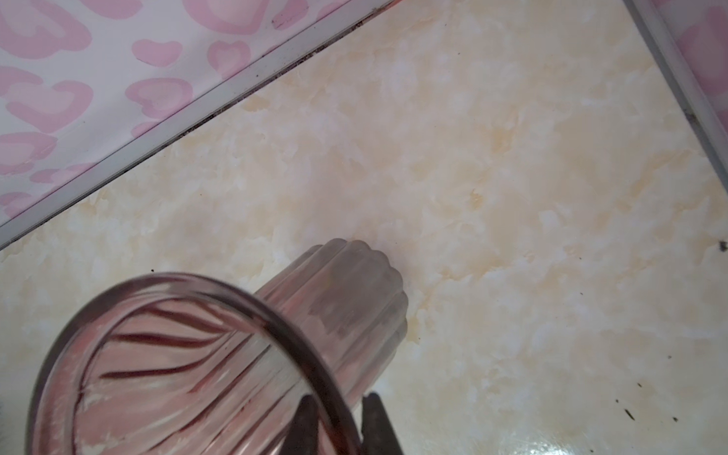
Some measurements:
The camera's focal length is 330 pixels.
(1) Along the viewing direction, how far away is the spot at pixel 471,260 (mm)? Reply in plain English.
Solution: The z-distance from the camera to the spot at pixel 471,260 is 275 mm.
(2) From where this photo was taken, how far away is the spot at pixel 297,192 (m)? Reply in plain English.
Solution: The spot at pixel 297,192 is at a depth of 0.297 m.
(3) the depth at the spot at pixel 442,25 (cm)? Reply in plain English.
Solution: In this image, the depth of the spot at pixel 442,25 is roughly 28.1 cm.
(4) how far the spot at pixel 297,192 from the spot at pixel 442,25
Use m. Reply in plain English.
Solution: From the spot at pixel 297,192 to the spot at pixel 442,25 it is 0.181 m.
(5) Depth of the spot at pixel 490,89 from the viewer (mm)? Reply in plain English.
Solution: From the viewpoint of this photo, the spot at pixel 490,89 is 275 mm away.
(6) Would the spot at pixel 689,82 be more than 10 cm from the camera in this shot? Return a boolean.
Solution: true
